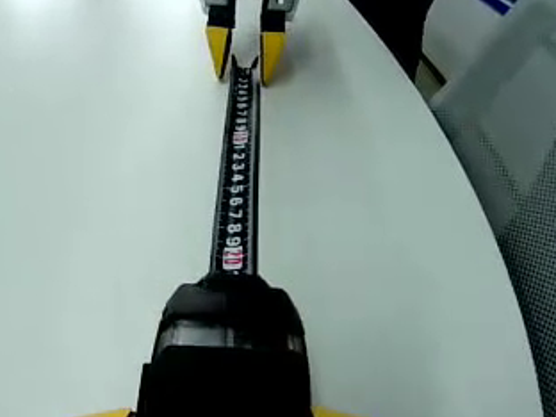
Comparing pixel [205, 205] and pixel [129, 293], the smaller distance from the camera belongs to pixel [129, 293].
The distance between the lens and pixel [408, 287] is 21.1 cm.
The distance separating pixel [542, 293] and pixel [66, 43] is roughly 53.9 cm.
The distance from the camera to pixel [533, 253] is 26.6 cm.
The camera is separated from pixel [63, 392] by 13.8 cm.
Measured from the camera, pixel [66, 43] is 35.8 cm away.
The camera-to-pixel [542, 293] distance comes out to 24.3 cm.
